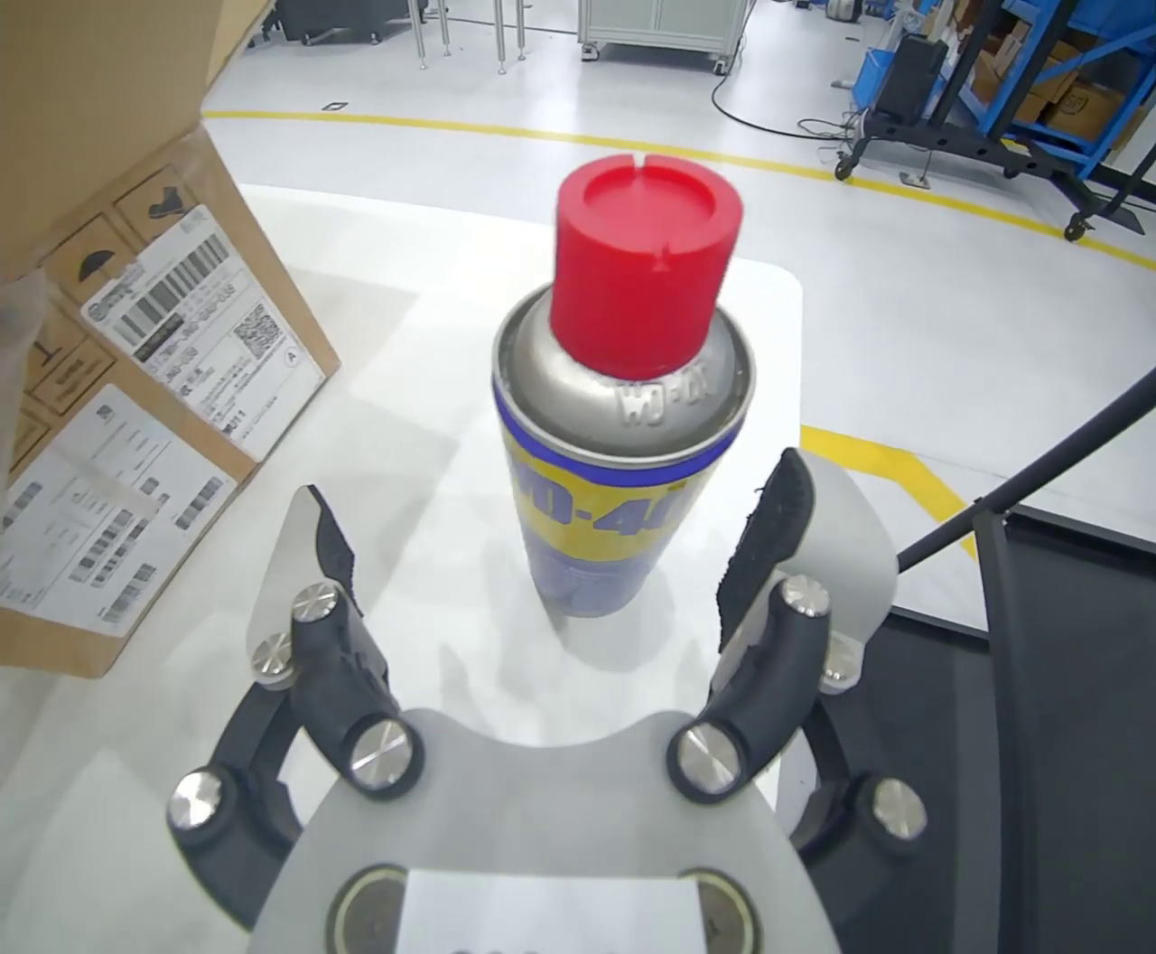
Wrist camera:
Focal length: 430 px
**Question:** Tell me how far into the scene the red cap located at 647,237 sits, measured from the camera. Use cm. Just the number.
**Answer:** 6.6

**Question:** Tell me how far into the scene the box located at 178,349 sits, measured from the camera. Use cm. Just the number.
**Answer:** 20.5

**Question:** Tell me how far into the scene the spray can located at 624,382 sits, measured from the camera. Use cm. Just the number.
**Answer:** 8.6

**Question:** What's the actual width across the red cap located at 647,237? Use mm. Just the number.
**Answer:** 29

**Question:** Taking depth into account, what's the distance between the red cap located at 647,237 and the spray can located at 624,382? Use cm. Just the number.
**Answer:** 2.8

